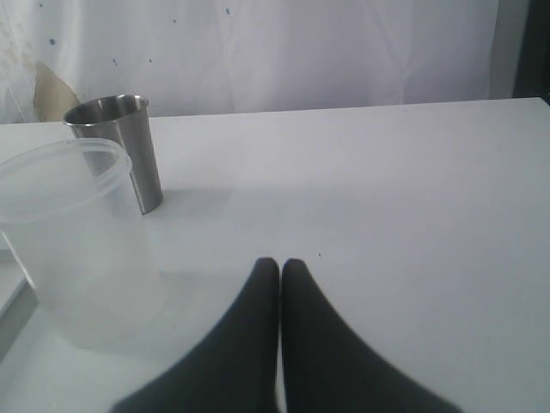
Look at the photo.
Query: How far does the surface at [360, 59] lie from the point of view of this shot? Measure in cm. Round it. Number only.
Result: 70
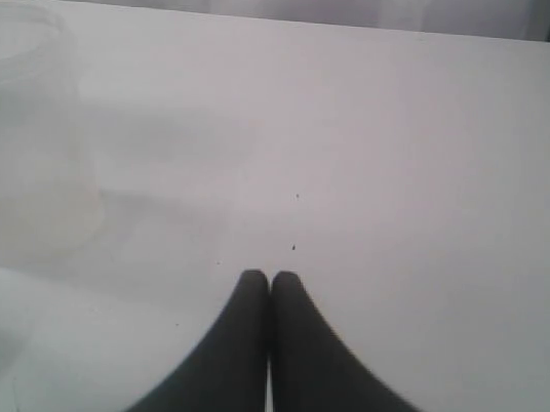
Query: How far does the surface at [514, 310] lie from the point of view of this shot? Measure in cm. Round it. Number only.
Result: 31
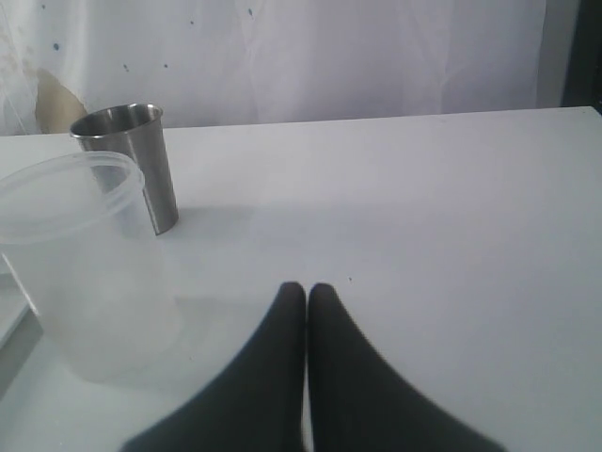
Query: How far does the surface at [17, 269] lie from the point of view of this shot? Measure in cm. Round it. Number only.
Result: 25
